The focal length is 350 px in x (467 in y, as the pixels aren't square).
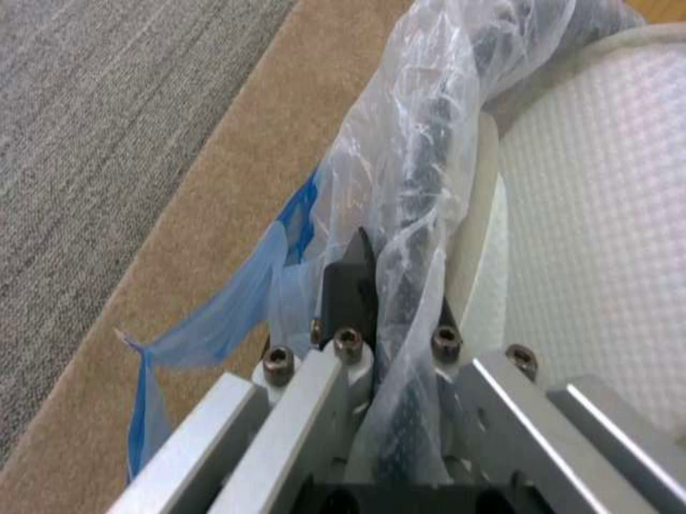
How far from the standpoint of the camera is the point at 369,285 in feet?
0.38

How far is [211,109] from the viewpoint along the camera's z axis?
476 mm

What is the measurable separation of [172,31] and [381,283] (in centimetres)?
55.1

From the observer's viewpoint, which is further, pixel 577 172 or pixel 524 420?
pixel 577 172

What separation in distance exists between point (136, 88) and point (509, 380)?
54.2 cm

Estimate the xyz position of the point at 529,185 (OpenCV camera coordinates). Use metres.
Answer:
(0.088, -0.026, 0.162)

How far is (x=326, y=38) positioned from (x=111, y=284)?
40.2 cm

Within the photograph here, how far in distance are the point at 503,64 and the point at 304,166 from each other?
0.34 meters

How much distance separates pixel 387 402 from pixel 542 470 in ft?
0.14

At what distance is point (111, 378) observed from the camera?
1.112 feet

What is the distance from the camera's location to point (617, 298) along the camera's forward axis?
13.7cm

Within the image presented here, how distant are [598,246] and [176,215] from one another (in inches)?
15.93

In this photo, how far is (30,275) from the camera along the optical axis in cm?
36.6

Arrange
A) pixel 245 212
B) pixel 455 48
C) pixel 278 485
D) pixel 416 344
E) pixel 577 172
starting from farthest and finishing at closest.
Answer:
pixel 245 212
pixel 577 172
pixel 455 48
pixel 416 344
pixel 278 485

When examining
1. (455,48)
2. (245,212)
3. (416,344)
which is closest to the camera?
(416,344)

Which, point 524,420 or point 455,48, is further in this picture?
point 455,48

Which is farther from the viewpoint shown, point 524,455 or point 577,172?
point 577,172

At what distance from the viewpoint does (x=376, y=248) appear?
12.5cm

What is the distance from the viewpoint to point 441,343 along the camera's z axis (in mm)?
99

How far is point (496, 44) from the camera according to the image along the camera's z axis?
0.13 m

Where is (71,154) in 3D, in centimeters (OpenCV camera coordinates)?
(-33.1, -9.6, 42.3)

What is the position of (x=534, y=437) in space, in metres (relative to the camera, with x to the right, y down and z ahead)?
(0.037, 0.026, 0.066)

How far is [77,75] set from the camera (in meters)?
0.47
